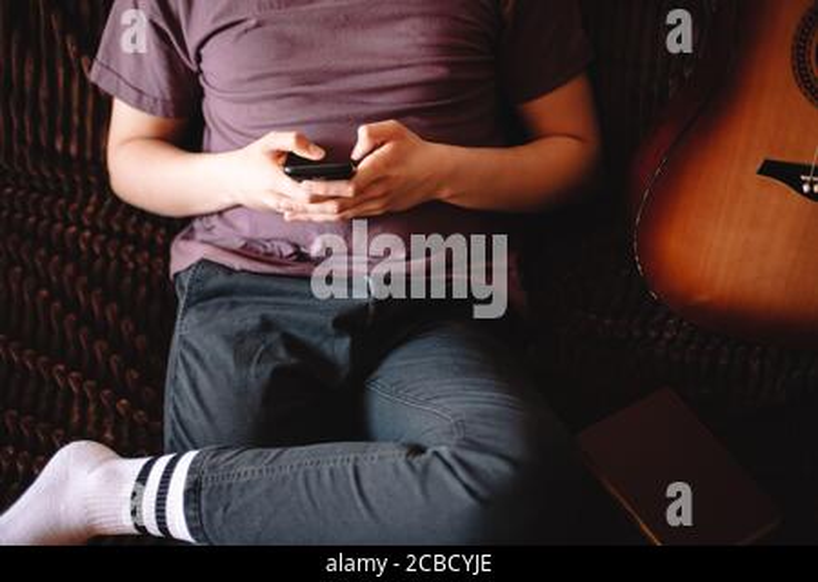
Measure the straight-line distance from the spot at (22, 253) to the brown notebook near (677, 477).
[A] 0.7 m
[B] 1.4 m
[A] 0.7 m
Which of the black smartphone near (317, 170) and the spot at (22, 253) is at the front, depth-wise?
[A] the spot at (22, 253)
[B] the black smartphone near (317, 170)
[B] the black smartphone near (317, 170)
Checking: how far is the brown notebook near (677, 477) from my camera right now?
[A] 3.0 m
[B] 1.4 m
[B] 1.4 m
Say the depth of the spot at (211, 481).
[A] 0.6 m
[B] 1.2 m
[B] 1.2 m
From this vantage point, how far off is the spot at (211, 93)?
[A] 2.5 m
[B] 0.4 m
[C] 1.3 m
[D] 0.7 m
[C] 1.3 m
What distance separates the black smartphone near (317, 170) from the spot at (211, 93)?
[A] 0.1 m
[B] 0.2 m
[B] 0.2 m
